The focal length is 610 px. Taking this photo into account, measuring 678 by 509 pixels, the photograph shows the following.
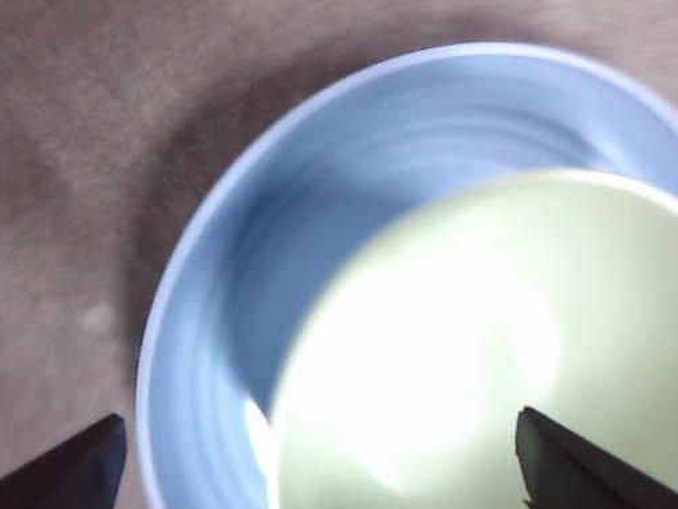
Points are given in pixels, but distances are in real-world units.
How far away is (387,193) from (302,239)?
0.030 m

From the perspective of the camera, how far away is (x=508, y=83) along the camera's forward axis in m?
0.173

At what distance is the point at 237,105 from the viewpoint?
175 millimetres

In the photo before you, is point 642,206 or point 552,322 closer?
point 642,206

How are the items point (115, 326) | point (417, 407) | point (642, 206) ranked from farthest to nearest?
point (417, 407) > point (115, 326) > point (642, 206)

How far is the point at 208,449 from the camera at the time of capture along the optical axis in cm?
17.6

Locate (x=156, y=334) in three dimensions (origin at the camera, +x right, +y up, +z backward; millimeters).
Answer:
(-47, -21, -155)

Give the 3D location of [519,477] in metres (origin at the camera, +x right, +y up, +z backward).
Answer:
(0.059, -0.073, -0.199)

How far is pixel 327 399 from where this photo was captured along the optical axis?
0.181 meters

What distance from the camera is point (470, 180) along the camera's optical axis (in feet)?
0.625

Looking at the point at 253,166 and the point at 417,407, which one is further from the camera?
the point at 417,407

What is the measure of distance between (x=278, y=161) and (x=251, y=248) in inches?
1.06

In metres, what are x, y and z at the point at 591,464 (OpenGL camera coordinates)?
(0.039, -0.033, -0.095)

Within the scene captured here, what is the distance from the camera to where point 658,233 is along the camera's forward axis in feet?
0.500

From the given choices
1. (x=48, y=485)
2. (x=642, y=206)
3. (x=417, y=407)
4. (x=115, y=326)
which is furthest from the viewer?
(x=417, y=407)

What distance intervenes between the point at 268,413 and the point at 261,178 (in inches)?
2.88

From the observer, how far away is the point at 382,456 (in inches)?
7.50

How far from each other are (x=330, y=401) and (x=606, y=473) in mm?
101

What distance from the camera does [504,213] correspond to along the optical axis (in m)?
0.158

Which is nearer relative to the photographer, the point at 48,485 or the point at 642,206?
the point at 48,485

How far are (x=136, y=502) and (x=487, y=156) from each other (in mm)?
152

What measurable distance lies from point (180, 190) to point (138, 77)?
32 mm

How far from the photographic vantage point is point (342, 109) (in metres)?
0.162
